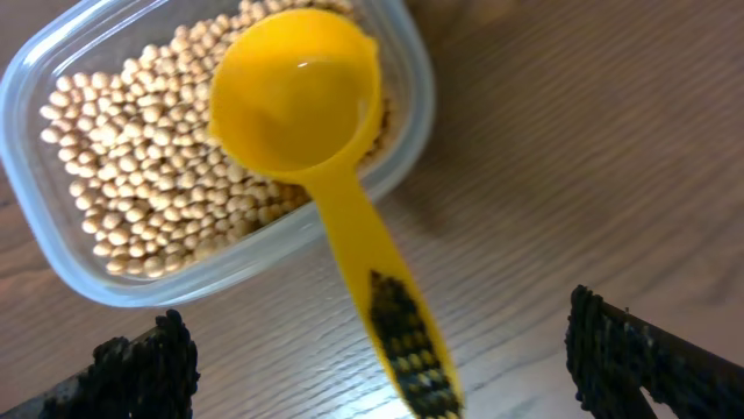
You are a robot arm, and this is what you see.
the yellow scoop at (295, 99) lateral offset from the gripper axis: 0.03 m to the left.
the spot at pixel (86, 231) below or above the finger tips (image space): Above.
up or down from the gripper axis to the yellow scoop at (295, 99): Up.
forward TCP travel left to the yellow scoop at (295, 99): 0.10 m.
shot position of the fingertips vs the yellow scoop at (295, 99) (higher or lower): Lower.
